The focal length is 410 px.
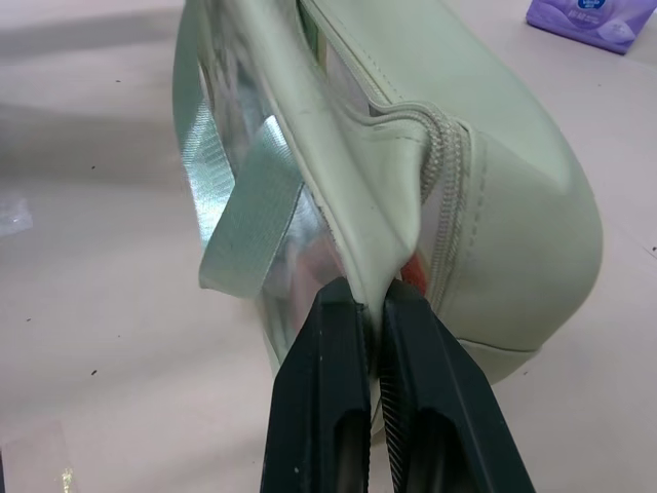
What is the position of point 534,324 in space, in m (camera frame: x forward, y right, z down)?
(0.116, 0.060, 0.022)

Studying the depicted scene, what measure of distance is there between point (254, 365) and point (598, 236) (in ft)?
0.514

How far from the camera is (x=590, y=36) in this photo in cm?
50.4

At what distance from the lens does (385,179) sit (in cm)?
9.3

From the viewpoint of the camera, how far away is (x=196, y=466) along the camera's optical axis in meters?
0.174

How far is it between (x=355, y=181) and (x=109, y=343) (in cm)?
17.6

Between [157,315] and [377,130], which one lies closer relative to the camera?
[377,130]

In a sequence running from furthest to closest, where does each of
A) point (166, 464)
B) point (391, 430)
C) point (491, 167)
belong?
point (166, 464), point (491, 167), point (391, 430)

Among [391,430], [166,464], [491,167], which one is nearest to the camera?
[391,430]

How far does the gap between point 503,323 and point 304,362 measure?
71 millimetres

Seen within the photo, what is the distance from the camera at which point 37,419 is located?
182mm

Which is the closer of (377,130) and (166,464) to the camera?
(377,130)

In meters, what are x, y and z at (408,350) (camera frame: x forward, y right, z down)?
(0.067, 0.014, 0.017)

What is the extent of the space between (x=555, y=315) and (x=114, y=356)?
7.63 inches

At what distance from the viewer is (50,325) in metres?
0.209

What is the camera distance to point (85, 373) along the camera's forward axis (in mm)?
195

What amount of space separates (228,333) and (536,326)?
14.8 centimetres

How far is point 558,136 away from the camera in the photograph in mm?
117

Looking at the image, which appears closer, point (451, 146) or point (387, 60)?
point (451, 146)

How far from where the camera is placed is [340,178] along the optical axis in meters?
0.086

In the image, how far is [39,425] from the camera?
0.592 ft

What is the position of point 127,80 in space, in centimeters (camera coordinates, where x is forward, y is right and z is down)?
(35.2, -17.1, -14.5)

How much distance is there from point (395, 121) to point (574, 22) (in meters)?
0.563
